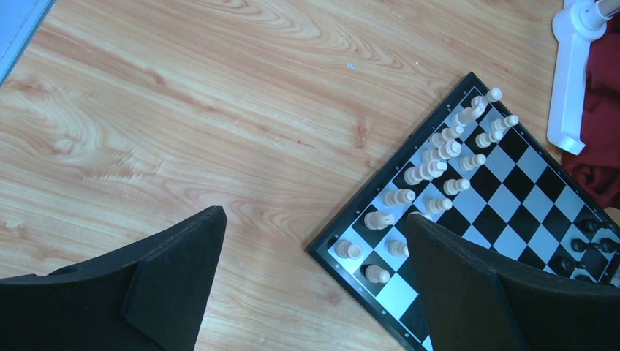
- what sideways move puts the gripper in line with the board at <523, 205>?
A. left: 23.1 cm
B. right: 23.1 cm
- B
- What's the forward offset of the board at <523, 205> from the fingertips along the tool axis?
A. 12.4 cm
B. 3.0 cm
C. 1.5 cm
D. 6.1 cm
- A
